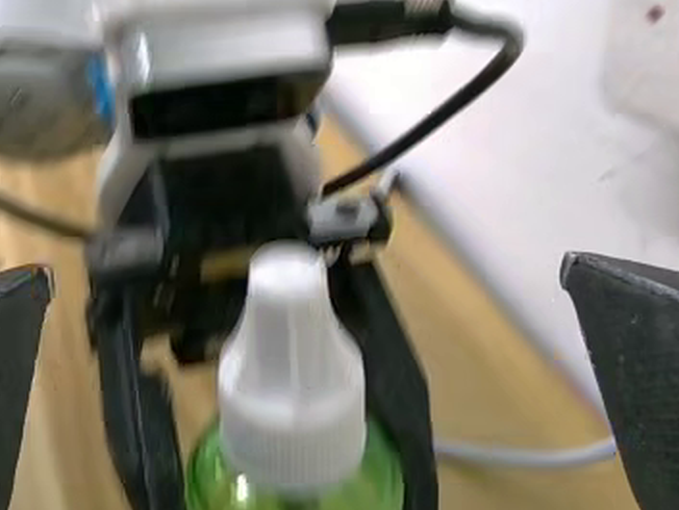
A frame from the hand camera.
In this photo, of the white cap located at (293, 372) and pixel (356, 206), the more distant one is pixel (356, 206).
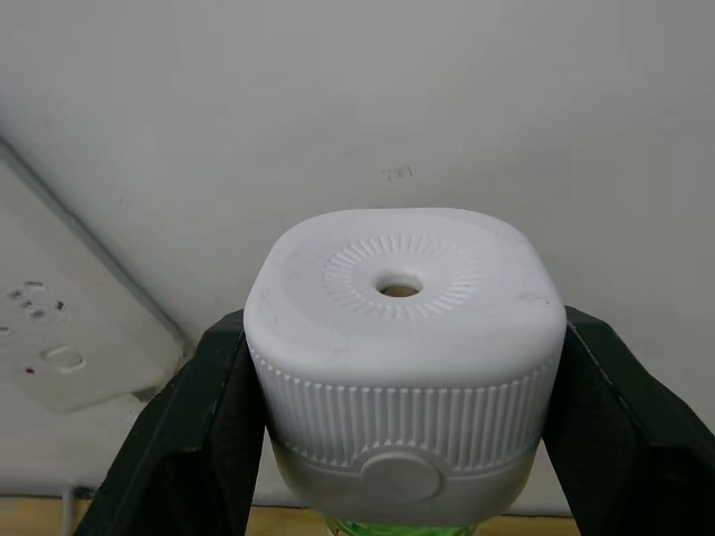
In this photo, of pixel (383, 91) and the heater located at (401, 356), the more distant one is pixel (383, 91).
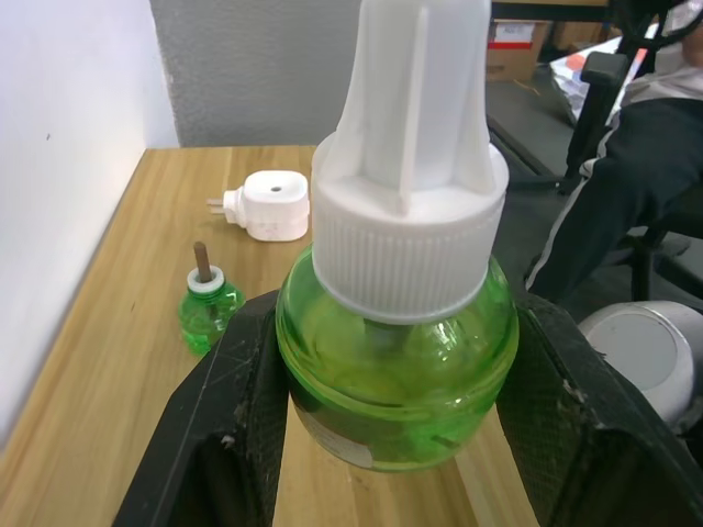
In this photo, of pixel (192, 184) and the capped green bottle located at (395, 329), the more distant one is pixel (192, 184).
